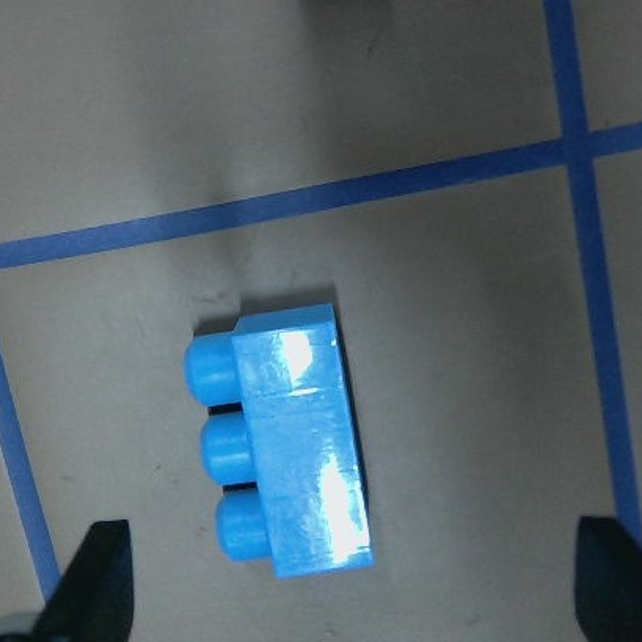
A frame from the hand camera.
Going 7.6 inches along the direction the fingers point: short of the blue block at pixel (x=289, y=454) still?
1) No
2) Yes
1
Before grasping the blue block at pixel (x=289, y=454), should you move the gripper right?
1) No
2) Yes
1
